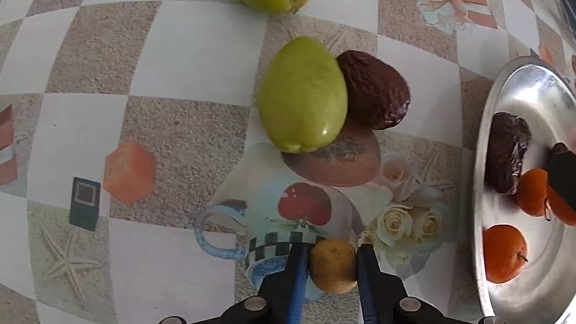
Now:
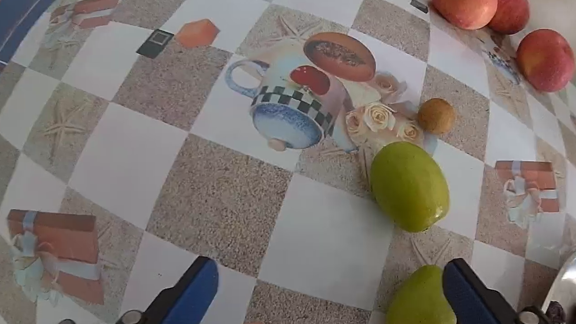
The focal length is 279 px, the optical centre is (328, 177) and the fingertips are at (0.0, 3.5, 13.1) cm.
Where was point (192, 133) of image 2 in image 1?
[82, 6]
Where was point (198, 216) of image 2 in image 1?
[83, 60]
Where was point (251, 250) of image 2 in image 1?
[123, 70]
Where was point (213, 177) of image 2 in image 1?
[96, 27]
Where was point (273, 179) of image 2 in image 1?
[145, 10]
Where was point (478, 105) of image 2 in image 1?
out of view
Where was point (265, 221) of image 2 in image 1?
[136, 44]
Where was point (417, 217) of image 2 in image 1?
out of view
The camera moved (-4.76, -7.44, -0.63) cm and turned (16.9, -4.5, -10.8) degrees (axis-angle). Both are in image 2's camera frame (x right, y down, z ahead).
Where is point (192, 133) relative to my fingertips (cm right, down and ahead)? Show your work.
Same point in image 1: (82, 6)
Lens distortion: too large to triangulate
Depth by eye ≈ 14.2 cm
Right of the camera ≈ -7.7 cm
Down from the camera ≈ -2.5 cm
From the fingertips = (right, down, depth) − fingertips = (-7.7, -2.5, 14.2) − (0.0, 3.5, 13.1) = (-7.7, -6.0, 1.1) cm
Would closing now pinch that exact spot? no
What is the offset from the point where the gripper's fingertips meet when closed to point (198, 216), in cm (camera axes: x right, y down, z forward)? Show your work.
Same point in image 1: (83, 60)
Lens distortion: too large to triangulate
Depth by eye ≈ 13.1 cm
Right of the camera ≈ -6.7 cm
Down from the camera ≈ 2.0 cm
From the fingertips = (right, down, depth) − fingertips = (-6.7, 2.0, 13.1) − (0.0, 3.5, 13.1) = (-6.7, -1.5, 0.0) cm
Would closing now pinch that exact spot? no
